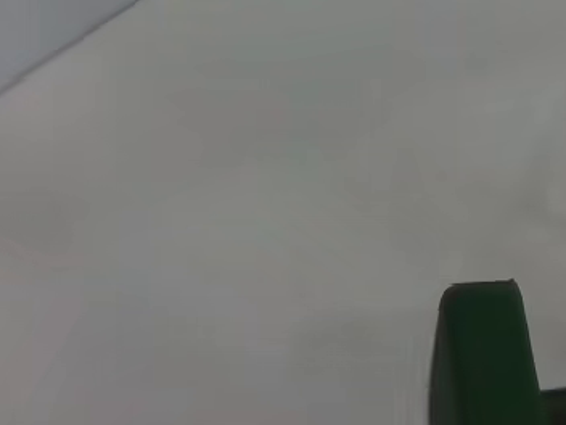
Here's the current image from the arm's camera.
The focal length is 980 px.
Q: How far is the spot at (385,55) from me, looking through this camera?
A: Maybe 439 millimetres.
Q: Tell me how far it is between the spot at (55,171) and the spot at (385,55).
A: It comes to 154 millimetres.
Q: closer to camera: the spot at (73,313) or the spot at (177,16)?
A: Pretty sure it's the spot at (73,313).
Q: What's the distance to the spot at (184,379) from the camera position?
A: The depth is 337 millimetres.
